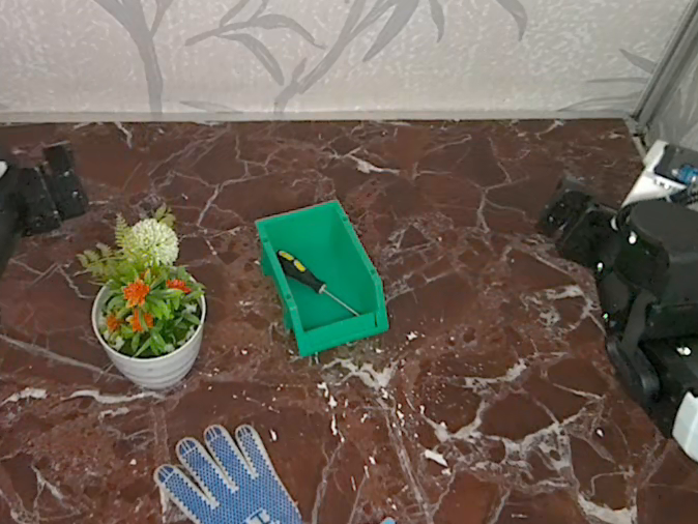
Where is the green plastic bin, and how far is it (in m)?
(319, 269), 1.053 m
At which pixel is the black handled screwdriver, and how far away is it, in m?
(296, 267), 1.029 m
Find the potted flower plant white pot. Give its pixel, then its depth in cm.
(147, 313), 82.4 cm
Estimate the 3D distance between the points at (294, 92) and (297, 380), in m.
0.497
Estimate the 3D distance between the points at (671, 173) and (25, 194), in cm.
56.6
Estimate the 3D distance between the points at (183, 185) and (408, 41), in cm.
41.1
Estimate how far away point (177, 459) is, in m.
0.886
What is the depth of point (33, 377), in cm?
95.6
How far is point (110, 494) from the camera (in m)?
0.862
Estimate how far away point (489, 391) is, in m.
0.944
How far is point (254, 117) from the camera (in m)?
1.266
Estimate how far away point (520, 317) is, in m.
1.012
